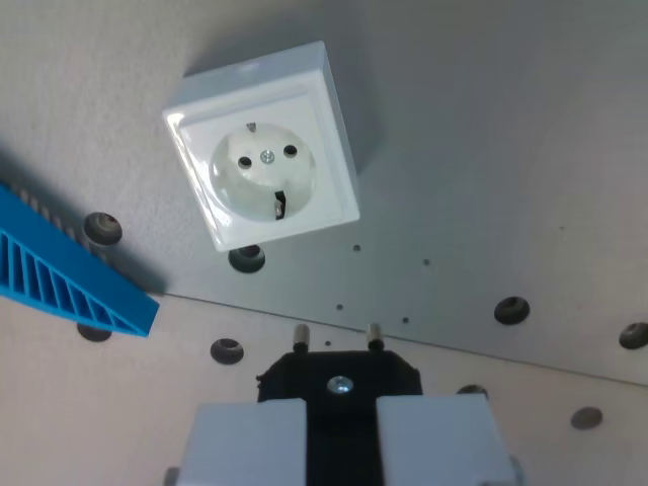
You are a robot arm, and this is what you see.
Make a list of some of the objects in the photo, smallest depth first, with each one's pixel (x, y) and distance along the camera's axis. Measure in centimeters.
1. white power socket: [262, 144], 23.2 cm
2. blue plastic part: [42, 267], 26.9 cm

